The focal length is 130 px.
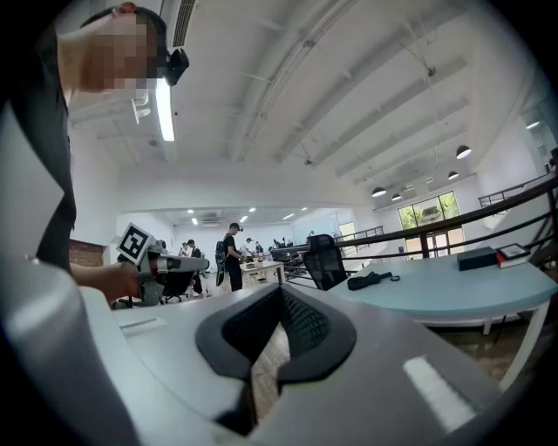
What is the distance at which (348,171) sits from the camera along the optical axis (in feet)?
16.035

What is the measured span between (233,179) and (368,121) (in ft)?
12.948

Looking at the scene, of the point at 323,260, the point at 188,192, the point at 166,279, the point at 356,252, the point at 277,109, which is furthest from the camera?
the point at 356,252

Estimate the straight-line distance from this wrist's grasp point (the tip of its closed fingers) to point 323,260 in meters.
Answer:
1.280

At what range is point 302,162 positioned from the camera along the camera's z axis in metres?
4.199

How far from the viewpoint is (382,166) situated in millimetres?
4639

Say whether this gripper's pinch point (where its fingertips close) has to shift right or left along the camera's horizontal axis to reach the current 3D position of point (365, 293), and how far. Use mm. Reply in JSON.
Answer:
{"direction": "right", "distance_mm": 501}

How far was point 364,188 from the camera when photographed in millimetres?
6384

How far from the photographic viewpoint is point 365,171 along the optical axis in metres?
4.972

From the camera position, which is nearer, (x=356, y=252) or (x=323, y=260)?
(x=323, y=260)

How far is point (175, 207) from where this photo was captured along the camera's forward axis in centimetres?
242.4

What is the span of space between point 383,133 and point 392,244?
235.72 inches

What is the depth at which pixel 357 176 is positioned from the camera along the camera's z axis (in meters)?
5.420

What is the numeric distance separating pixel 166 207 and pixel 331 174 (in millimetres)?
5678

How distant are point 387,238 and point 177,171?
13.470 feet

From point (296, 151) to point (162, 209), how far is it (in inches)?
149.24

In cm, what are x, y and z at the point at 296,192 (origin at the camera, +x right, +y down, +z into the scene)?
(49.1, -86.7, 412.2)

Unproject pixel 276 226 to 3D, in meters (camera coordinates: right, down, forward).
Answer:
(-0.205, 0.341, 5.738)

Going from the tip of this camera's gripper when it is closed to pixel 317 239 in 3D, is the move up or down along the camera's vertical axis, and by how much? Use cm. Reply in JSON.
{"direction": "down", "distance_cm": 16.6}

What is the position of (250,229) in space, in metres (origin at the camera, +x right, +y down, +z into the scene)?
(-1.355, 0.457, 5.668)

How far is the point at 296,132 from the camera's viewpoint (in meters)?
2.955

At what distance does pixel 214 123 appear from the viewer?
2.153 meters

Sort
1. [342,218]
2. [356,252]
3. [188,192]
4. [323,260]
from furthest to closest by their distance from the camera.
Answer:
[342,218]
[356,252]
[188,192]
[323,260]

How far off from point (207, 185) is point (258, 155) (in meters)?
1.643

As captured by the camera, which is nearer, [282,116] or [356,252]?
[282,116]

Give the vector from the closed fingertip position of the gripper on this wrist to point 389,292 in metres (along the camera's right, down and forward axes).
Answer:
(0.603, 0.352, 0.442)

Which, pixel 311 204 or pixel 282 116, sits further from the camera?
pixel 311 204
